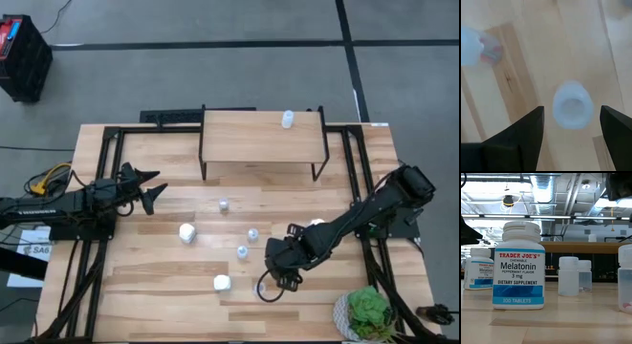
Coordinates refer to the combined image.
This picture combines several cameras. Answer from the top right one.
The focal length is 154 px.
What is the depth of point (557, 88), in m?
0.176
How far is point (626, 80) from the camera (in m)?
0.170
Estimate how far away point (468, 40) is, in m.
0.115
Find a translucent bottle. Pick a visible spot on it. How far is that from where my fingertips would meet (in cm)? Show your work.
Where the fingertips would meet: pixel (573, 112), depth ≈ 10.9 cm
Translucent bottle: pixel (570, 105), depth ≈ 11.8 cm
Ahead = object depth − fingertip depth = 11.8 − 10.9 = 0.9 cm
Right of the fingertips ≈ -0.2 cm
Down from the fingertips ≈ -0.4 cm
Total distance = √(ahead² + right² + down²) = √(0.9² + (-0.2)² + (-0.4)²) = 1.0 cm
